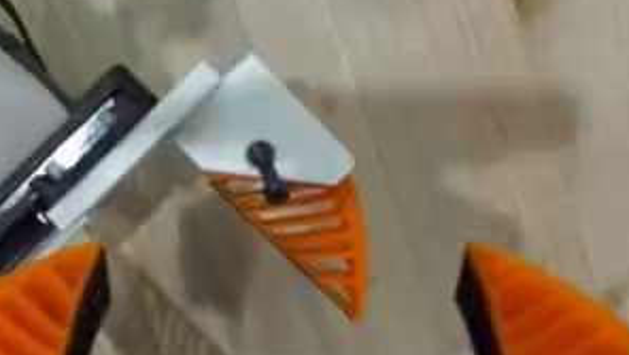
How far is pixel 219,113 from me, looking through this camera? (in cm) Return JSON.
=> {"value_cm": 26.7}
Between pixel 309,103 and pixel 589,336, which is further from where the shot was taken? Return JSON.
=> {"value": "pixel 309,103"}
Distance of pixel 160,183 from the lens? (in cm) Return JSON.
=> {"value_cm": 44.9}
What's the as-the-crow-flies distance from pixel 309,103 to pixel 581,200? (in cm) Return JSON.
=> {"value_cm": 16.0}
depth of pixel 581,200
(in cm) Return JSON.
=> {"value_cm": 44.2}
